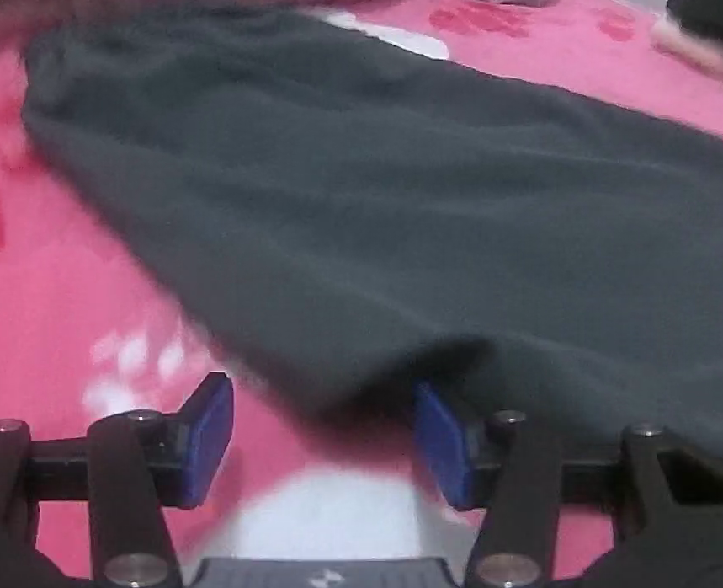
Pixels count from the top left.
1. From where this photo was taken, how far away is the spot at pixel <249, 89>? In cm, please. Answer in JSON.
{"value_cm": 35.1}
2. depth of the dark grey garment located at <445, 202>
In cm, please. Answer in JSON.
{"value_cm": 27.9}
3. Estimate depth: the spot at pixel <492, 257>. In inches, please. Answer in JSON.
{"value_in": 10.0}
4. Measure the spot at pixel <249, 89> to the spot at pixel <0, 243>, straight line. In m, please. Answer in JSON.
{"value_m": 0.169}
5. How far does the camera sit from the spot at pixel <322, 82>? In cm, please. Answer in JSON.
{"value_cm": 37.1}
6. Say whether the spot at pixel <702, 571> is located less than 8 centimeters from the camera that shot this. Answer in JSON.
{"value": true}
